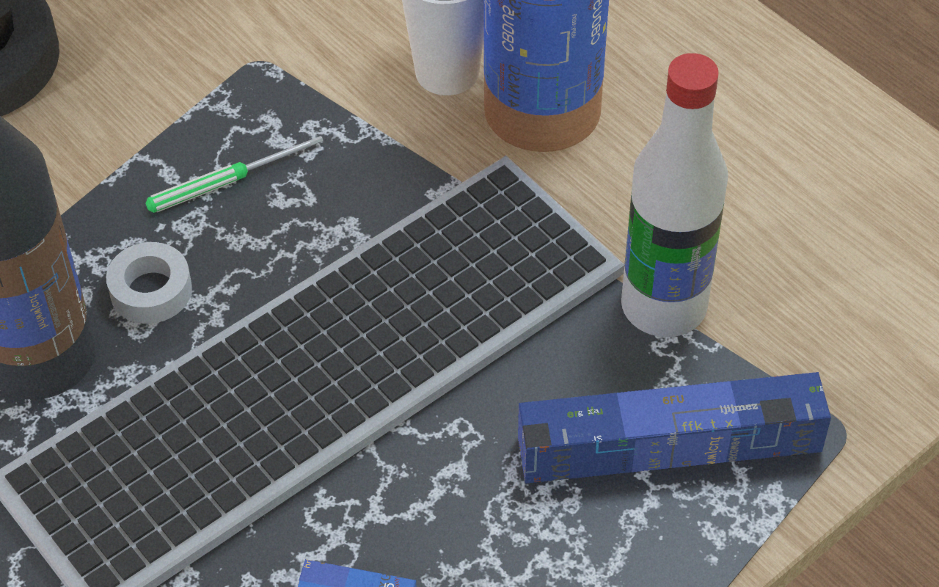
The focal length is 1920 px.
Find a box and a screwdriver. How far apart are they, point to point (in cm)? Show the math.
Box: at (672, 427), depth ≈ 122.0 cm
Screwdriver: at (215, 180), depth ≈ 138.7 cm
Difference in the image plane ≈ 35.4 cm
Depth difference = 138.7 − 122.0 = 16.7 cm
Total distance = √(difference in the image plane² + depth difference²) = √(35.4² + 16.7²) = 39.1 cm
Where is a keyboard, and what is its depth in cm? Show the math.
Pixel: (302, 383)
Edge pixels: (39, 551), (575, 219)
Span in the image = √((575 − 39)² + (551 − 219)²) = 630 px
Actual span ≈ 43.3 cm
Depth = focal length × actual span ÷ span in the image = 1920 × 43.3 ÷ 630 = 132.0 cm
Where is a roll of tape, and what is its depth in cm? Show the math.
Pixel: (153, 301)
Edge pixels: (109, 292), (188, 272)
Span in the image = √((188 − 109)² + (292 − 272)²) = 81 px
Actual span ≈ 5.5 cm
Depth = focal length × actual span ÷ span in the image = 1920 × 5.5 ÷ 81 = 130.4 cm
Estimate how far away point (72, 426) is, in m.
1.257
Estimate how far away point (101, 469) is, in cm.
123.4
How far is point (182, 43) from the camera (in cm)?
148.7
